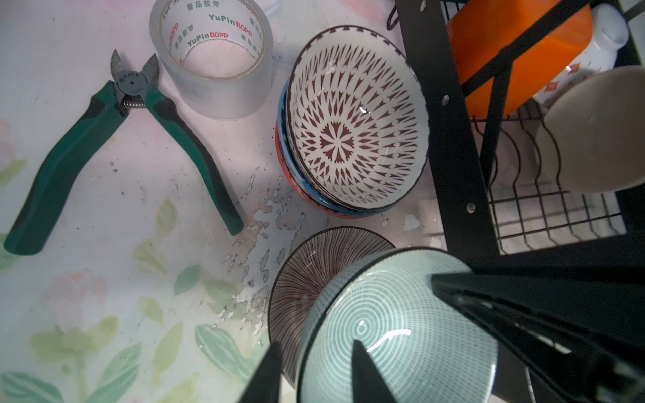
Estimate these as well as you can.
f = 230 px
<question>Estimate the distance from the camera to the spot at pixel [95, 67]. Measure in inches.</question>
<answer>8.0 inches</answer>
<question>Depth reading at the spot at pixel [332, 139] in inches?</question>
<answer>7.6 inches</answer>
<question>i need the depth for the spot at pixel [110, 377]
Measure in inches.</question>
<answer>6.8 inches</answer>
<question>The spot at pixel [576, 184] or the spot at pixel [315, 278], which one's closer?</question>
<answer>the spot at pixel [315, 278]</answer>
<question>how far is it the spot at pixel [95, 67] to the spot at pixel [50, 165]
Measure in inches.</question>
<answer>3.8 inches</answer>
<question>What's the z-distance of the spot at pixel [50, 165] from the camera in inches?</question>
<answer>6.6 inches</answer>
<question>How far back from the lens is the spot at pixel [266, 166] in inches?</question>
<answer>8.8 inches</answer>
